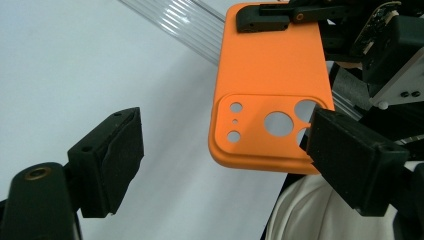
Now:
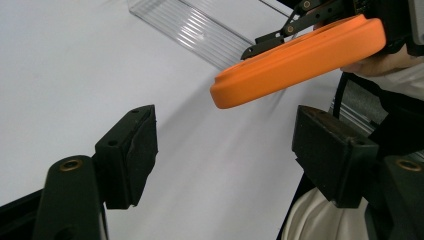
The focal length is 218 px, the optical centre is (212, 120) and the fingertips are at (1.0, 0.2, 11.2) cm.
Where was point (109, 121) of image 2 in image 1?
[83, 116]
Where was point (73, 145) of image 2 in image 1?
[46, 145]
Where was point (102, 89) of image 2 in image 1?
[73, 80]
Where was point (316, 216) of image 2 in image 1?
[301, 208]
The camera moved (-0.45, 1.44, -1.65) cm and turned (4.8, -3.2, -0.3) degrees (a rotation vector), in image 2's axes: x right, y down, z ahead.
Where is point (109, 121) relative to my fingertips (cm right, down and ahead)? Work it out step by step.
Same point in image 1: (83, 116)
Lens distortion: small
With the camera's turn undone = (83, 116) rotated by (-4.8, 3.2, 0.3) degrees = (99, 134)
Parallax in y = 134 - 121 = 13 px
Pixels from centre = 134 - 120 = 14 px
Depth = (focal length × move down - pixels from centre × move ahead) / parallax = (218 × 1.44 - 14 × (-1.65)) / 13 = (313.92 - (-23.1)) / 13 = 337.02 / 13 = 25.9 cm
Right of the camera = (x - centre x) × depth / focal length = (109 - 212) × 25.9 / 218 = -12.2 cm
Down from the camera = (y - centre y) × depth / focal length = (121 - 120) × 25.9 / 218 = 0.1 cm
From the fingertips = (right, down, depth) - fingertips = (-12.2, 0.1, 25.9) - (1.0, 0.2, 11.2) = (-13.2, -0.1, 14.7) cm
Between the fingers? no
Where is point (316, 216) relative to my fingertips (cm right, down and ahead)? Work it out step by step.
Same point in image 1: (301, 208)
Lens distortion: small
With the camera's turn undone = (301, 208) rotated by (-4.8, 3.2, 0.3) degrees = (319, 233)
Parallax in y = 233 - 216 = 17 px
Pixels from centre = 233 - 120 = 113 px
Depth = (focal length × move down - pixels from centre × move ahead) / parallax = (218 × 1.44 - 113 × (-1.65)) / 17 = (313.92 - (-186.45)) / 17 = 500.37 / 17 = 29.4 cm
Right of the camera ≈ 14.2 cm
Down from the camera ≈ 13.1 cm
From the fingertips = (right, down, depth) - fingertips = (14.2, 13.1, 29.4) - (1.0, 0.2, 11.2) = (13.2, 12.9, 18.2) cm
Between the fingers? no
